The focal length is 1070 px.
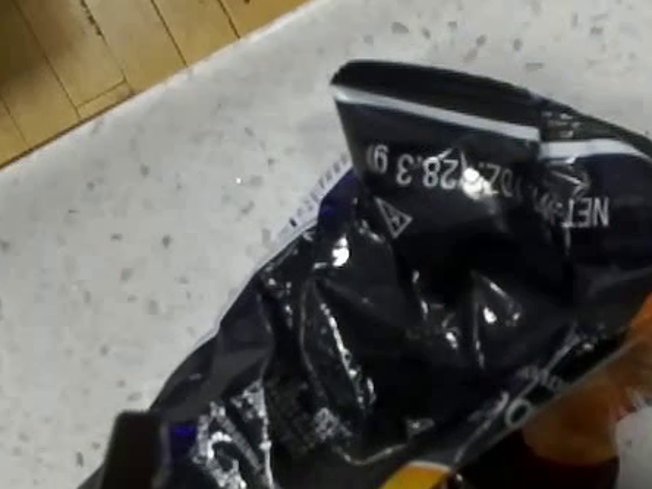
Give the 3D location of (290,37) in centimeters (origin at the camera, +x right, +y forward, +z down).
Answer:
(-0.7, 22.1, -4.1)

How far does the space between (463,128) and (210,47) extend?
926mm

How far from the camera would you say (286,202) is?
0.226m

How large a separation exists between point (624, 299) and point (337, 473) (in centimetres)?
5.9

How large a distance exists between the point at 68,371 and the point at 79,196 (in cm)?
3.7

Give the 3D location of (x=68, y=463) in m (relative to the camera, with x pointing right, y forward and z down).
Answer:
(-0.055, 0.224, 0.047)

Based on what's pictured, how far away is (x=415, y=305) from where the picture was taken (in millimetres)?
206

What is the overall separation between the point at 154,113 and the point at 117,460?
9.8 centimetres

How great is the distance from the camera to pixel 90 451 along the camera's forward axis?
0.736 feet

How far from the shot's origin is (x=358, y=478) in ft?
0.623

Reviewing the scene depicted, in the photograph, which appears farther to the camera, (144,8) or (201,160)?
(144,8)

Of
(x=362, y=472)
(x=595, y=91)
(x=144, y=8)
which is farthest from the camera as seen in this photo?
(x=144, y=8)

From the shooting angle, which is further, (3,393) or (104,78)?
(104,78)

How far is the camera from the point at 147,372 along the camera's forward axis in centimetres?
22.5

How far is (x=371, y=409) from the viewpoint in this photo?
20.1 cm

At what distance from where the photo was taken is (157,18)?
108.0 cm

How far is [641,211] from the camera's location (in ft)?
0.634

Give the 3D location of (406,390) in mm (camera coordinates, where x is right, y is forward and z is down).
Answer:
(15, 202, 28)

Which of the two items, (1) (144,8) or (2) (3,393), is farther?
(1) (144,8)

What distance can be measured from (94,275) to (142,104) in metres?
0.036

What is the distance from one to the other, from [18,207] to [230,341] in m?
0.051

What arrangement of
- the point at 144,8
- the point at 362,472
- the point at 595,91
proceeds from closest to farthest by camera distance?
the point at 362,472 < the point at 595,91 < the point at 144,8

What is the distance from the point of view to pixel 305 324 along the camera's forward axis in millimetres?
208
